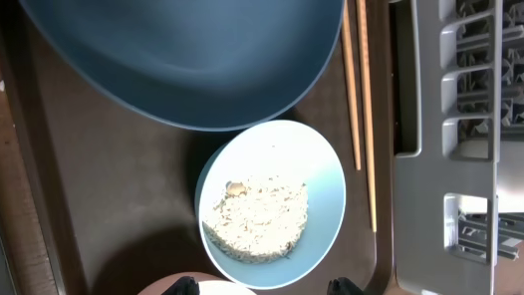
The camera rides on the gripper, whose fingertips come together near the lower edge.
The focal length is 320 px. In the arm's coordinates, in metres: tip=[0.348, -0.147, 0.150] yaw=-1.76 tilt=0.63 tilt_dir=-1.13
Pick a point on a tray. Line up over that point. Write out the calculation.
Tray: pixel (115, 163)
Spot straight below the gripper: (150, 206)
Error right in the image ≈ -0.022 m
Error up in the image ≈ 0.031 m
Image right, in the arm's axes = (cos(yaw), sin(yaw)) = (cos(-1.76), sin(-1.76)) = (-0.188, -0.982)
Image up, in the arm's axes = (-sin(yaw), cos(yaw)) = (0.982, -0.188)
Move = error right × image right + error up × image up = -0.022 × (-0.188, -0.982) + 0.031 × (0.982, -0.188) = (0.035, 0.016) m
New position = tip + move = (0.348, -0.147) + (0.035, 0.016) = (0.383, -0.131) m
Distance to move = √(0.035² + 0.016²) = 0.038 m
Lined up to begin with (within 0.02 m)? 0.038 ≥ 0.02, so no
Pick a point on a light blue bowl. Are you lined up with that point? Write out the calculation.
Light blue bowl: pixel (281, 148)
Spot straight below the gripper: (150, 206)
Error right in the image ≈ 0.096 m
Error up in the image ≈ 0.041 m
Image right, in the arm's axes = (cos(yaw), sin(yaw)) = (cos(-1.76), sin(-1.76)) = (-0.188, -0.982)
Image up, in the arm's axes = (-sin(yaw), cos(yaw)) = (0.982, -0.188)
Move = error right × image right + error up × image up = 0.096 × (-0.188, -0.982) + 0.041 × (0.982, -0.188) = (0.022, -0.102) m
New position = tip + move = (0.348, -0.147) + (0.022, -0.102) = (0.370, -0.249) m
Distance to move = √(0.022² + (-0.102)²) = 0.104 m
Lined up (within 0.02 m)? 0.104 ≥ 0.02, so no
